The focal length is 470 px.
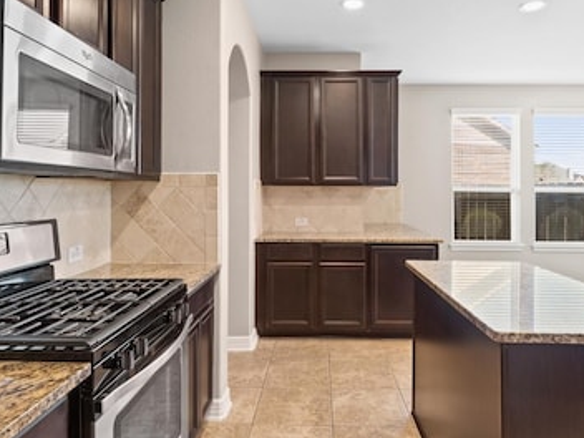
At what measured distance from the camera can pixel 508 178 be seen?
6212mm

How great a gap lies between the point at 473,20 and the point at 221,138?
2.55 metres

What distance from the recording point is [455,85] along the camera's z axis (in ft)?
20.3

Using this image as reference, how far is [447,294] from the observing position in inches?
73.7

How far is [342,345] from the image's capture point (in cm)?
410

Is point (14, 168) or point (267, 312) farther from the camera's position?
point (267, 312)

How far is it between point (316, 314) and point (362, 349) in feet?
1.65

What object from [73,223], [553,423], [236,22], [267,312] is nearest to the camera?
[553,423]

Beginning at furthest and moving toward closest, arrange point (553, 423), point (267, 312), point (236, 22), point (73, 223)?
point (267, 312) > point (236, 22) > point (73, 223) > point (553, 423)

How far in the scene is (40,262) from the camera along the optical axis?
2027 millimetres

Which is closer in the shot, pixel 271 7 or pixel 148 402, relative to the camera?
pixel 148 402

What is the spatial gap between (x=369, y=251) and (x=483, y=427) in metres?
2.60

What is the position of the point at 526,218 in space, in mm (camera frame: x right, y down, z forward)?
(3145, -20, 6179)

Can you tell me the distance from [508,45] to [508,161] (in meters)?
2.11

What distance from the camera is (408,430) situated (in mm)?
2653

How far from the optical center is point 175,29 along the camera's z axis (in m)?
2.72

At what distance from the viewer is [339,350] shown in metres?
3.97

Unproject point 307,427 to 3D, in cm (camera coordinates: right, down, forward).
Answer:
(10, 114, 272)

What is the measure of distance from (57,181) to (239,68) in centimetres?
198

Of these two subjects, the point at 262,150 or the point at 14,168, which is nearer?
the point at 14,168

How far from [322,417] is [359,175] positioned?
7.57 ft

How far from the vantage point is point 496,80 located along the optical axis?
19.3 ft

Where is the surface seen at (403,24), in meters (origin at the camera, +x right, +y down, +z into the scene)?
(0.98, -1.69, 3.94)
